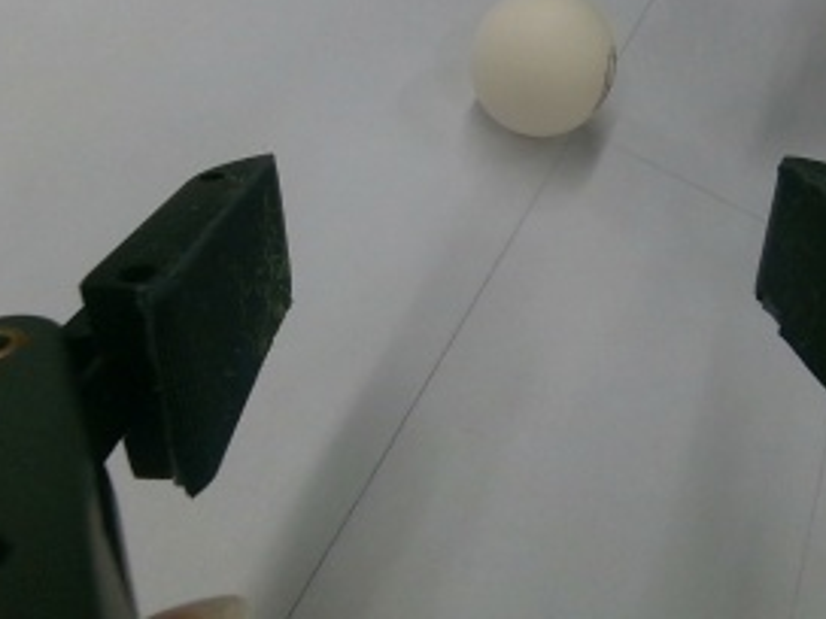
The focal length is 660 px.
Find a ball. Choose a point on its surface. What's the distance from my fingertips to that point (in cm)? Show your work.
Where the fingertips would meet: at (511, 226), depth ≈ 10.8 cm
Ball: at (542, 62), depth ≈ 16.6 cm
Forward = object depth − fingertip depth = 16.6 − 10.8 = 5.8 cm
Right of the fingertips ≈ 1.0 cm
Down from the fingertips ≈ -4.4 cm
Total distance = √(forward² + right² + down²) = √(5.8² + 1.0² + (-4.4)²) = 7.3 cm
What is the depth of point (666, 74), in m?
0.221
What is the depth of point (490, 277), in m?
0.170
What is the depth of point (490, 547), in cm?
13.6
